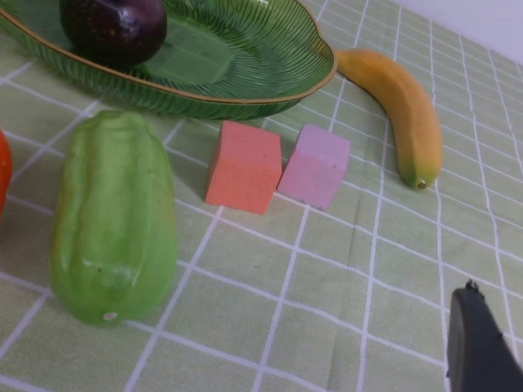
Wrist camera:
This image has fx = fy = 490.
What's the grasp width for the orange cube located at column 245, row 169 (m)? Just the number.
0.039

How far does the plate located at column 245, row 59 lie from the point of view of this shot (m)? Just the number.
0.418

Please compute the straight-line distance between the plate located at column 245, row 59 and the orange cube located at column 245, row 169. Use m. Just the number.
0.184

